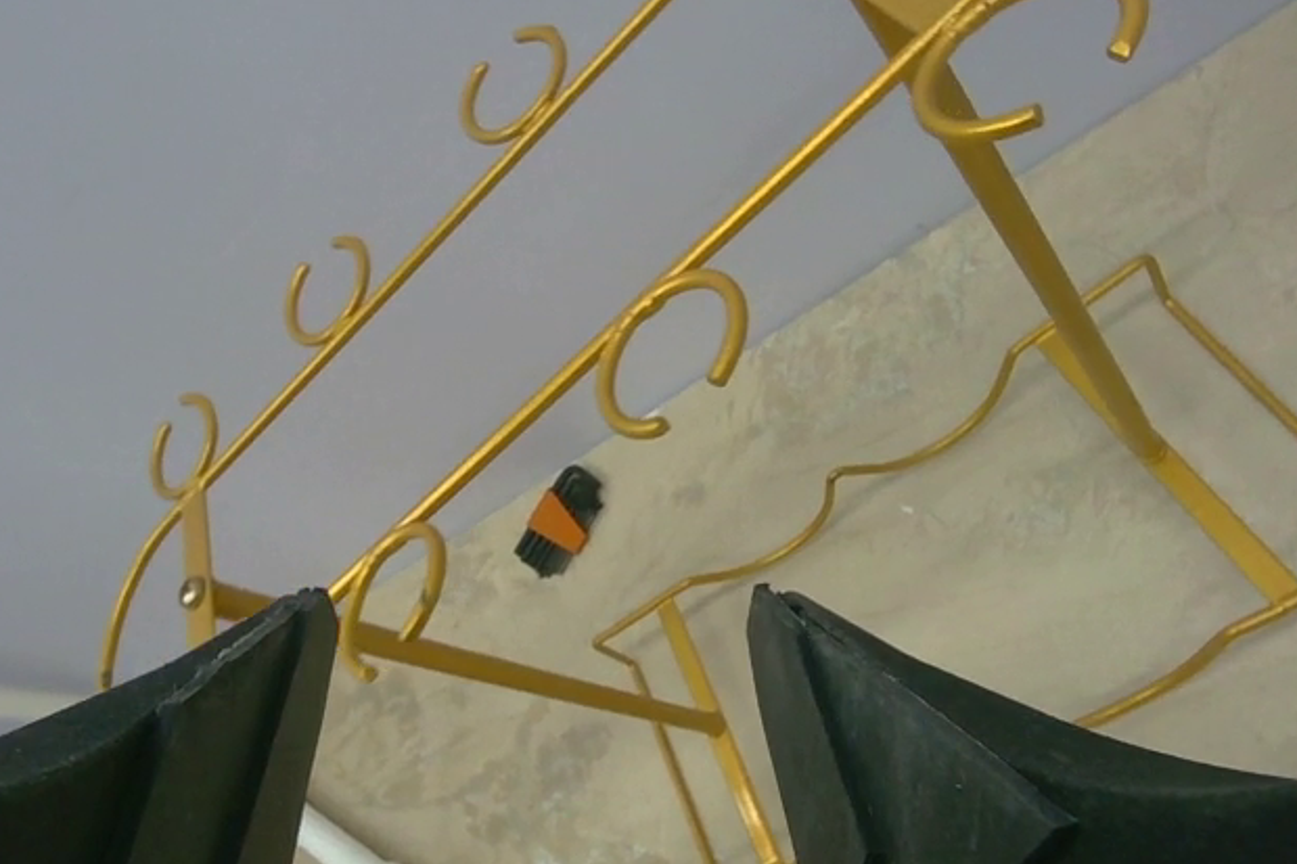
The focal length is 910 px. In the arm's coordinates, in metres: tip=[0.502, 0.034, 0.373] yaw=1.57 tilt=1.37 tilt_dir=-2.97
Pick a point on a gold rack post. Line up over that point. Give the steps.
Gold rack post: pixel (923, 3)
Going straight down, the gripper lands at: (1088, 786)
Gap right in the picture: about 0.077 m, ignoring height (the point only appears left of the landing spot because of the viewpoint)
Gap up in the picture: about 0.090 m
Picture right, in the arm's axes = (cos(yaw), sin(yaw)) = (cos(1.57), sin(1.57)) = (0.001, 1.000)
Picture up, in the arm's axes = (-sin(yaw), cos(yaw)) = (-1.000, 0.001)
Move = gap right * picture right + gap up * picture up = 0.077 * (0.001, 1.000) + 0.090 * (-1.000, 0.001) = (-0.090, 0.077) m
Target = tip + move = (0.502, 0.034) + (-0.090, 0.077) = (0.412, 0.111) m
Length of the move = sqrt((-0.090)^2 + 0.077^2) = 0.118 m
Already lined up (within 0.02 m)? 0.118 >= 0.02, so no
